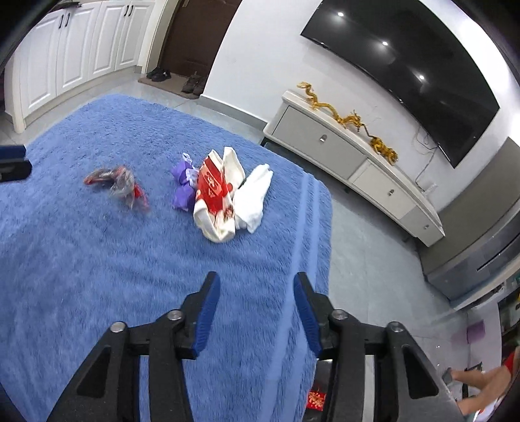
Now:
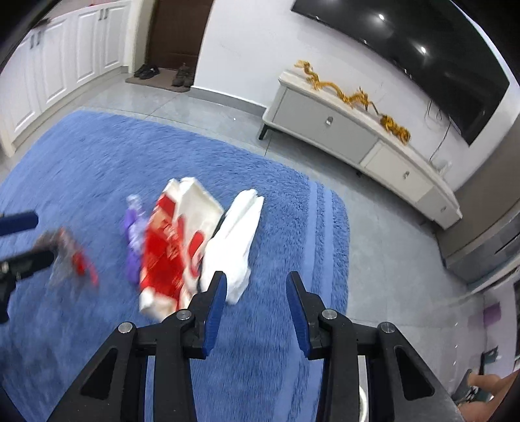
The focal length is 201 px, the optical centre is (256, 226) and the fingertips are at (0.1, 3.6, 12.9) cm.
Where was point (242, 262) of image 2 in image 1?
[259, 202]
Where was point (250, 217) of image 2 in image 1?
[264, 180]
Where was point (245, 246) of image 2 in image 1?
[261, 195]
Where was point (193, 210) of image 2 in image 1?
[229, 168]
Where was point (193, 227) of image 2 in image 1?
[228, 178]
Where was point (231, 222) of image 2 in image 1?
[251, 181]
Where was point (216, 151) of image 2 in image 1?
[237, 142]
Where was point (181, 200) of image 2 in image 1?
[224, 158]
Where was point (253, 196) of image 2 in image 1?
[266, 169]
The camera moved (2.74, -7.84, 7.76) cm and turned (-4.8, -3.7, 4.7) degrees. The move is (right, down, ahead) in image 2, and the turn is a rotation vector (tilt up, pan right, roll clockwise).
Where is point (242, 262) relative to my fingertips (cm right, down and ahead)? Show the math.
In image 1: (259, 202)
Lens distortion: small
Corrected for the turn = (259, 202) rotated by (4.8, 3.7, -4.7) degrees = (269, 184)
Parallax in y = 184 - 262 = -78 px
Pixels from centre = 184 - 226 = -42 px
Depth = (focal length · move down - pixels from centre · move ahead) / parallax = (201 · (-7.84) - (-42) · 7.76) / (-78) = (-1575.84 - (-325.92)) / (-78) = -1249.92 / (-78) = 16.0 cm
Right of the camera = (x - centre x) · depth / focal length = (242 - 256) · 16.0 / 201 = -1.1 cm
Down from the camera = (y - centre y) · depth / focal length = (262 - 226) · 16.0 / 201 = 2.9 cm
From the fingertips = (right, down, depth) - fingertips = (-1.1, 2.9, 16.0) - (0.1, 3.6, 12.9) = (-1.2, -0.7, 3.1) cm
Between the fingers? no
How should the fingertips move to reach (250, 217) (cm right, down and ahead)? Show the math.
In image 1: (264, 180)
Lens distortion: small
Corrected for the turn = (264, 180) rotated by (4.8, 3.7, -4.7) degrees = (273, 161)
Parallax in y = 161 - 217 = -56 px
Pixels from centre = 161 - 226 = -65 px
Depth = (focal length · move down - pixels from centre · move ahead) / parallax = (201 · (-7.84) - (-65) · 7.76) / (-56) = (-1575.84 - (-504.4)) / (-56) = -1071.44 / (-56) = 19.1 cm
Right of the camera = (x - centre x) · depth / focal length = (250 - 256) · 19.1 / 201 = -0.6 cm
Down from the camera = (y - centre y) · depth / focal length = (217 - 226) · 19.1 / 201 = -0.9 cm
From the fingertips = (right, down, depth) - fingertips = (-0.6, -0.9, 19.1) - (0.1, 3.6, 12.9) = (-0.7, -4.5, 6.2) cm
Between the fingers? no
